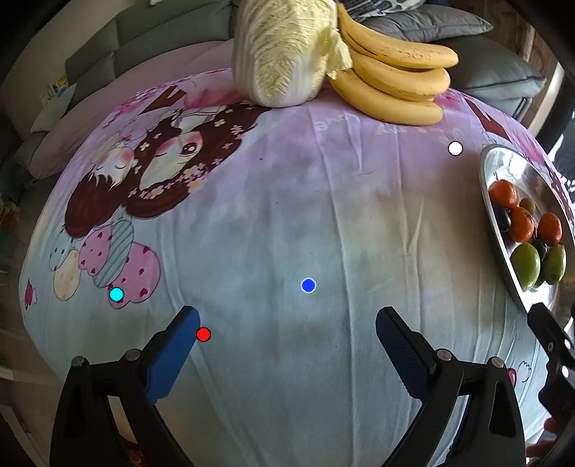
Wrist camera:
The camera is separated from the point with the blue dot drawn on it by fifteen centimetres.
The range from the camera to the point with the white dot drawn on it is nineteen centimetres.
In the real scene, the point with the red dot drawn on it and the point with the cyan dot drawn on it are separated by ten centimetres, point to point.
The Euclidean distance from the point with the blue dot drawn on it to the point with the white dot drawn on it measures twenty-four centimetres.
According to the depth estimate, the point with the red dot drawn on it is fourteen centimetres from the camera.
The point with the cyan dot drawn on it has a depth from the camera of fifteen centimetres.
